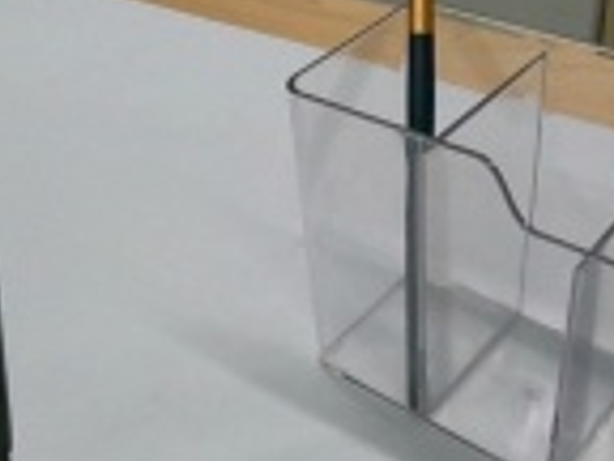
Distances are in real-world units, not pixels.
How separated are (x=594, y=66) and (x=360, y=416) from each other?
0.120 meters

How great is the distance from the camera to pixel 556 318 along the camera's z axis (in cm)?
21.6

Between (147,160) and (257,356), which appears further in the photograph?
(147,160)

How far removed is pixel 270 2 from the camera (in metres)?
0.571

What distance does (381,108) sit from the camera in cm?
26.8

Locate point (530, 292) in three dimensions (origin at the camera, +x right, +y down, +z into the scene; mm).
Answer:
(52, 14, 217)

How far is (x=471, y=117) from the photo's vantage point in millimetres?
231

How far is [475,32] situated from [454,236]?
6.8 cm

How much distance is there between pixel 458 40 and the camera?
264mm

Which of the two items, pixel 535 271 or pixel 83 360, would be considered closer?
pixel 535 271

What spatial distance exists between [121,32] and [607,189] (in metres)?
0.325

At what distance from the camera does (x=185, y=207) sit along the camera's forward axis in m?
0.374

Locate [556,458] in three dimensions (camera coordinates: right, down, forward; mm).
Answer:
(65, 60, 242)

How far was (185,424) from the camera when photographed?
28.2cm

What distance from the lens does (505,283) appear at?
0.221 m

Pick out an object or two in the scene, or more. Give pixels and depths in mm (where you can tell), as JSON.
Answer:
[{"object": "pen", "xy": [419, 138], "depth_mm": 216}, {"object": "clear organizer", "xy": [573, 313]}]

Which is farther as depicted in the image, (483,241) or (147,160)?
(147,160)

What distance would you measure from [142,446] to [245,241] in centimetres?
10.0
